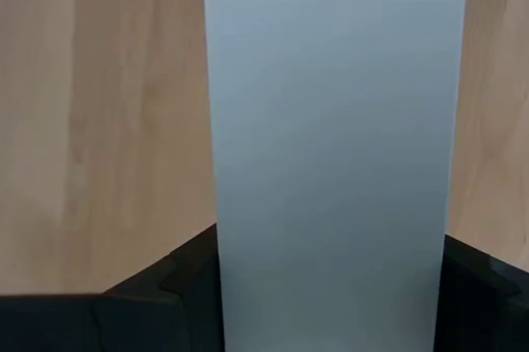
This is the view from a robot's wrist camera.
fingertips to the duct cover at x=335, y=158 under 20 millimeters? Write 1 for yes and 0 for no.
0
